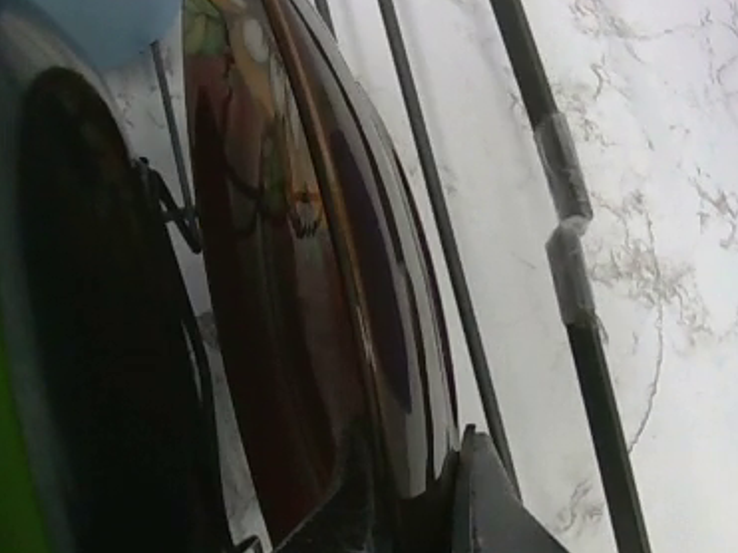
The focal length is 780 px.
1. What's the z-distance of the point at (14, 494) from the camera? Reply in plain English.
About 104mm.
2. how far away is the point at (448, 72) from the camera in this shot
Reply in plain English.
Around 283mm.
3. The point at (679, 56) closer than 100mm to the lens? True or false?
False
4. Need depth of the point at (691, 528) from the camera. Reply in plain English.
It's 249mm away.
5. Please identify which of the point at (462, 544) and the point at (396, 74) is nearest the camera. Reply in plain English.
The point at (462, 544).
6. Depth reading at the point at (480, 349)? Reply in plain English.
Approximately 256mm.
